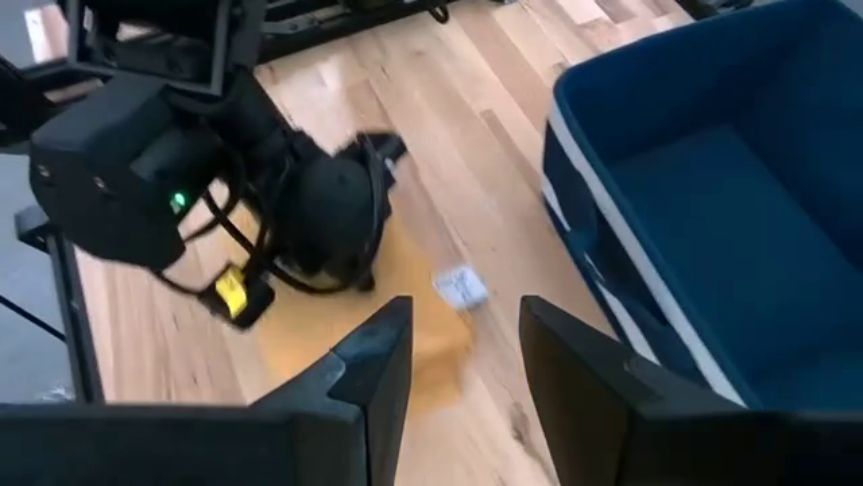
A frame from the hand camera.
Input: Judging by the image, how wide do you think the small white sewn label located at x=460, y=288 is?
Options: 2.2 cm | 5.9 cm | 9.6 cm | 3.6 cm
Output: 3.6 cm
